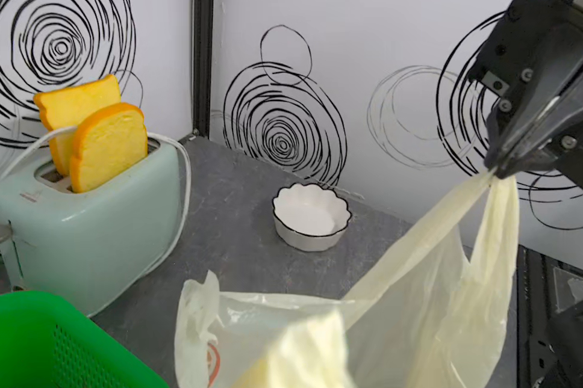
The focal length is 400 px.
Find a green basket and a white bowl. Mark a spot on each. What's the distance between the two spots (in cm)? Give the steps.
Green basket: at (19, 343), depth ≈ 42.8 cm
White bowl: at (312, 215), depth ≈ 72.7 cm
Gap in the image plane ≈ 33.0 cm
Depth gap = 72.7 - 42.8 = 29.9 cm
Straight-line distance = sqrt(gap in the image plane^2 + depth gap^2) = sqrt(33.0^2 + 29.9^2) = 44.5 cm
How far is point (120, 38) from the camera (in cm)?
71.6
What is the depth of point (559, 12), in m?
0.207
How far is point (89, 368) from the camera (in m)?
0.406
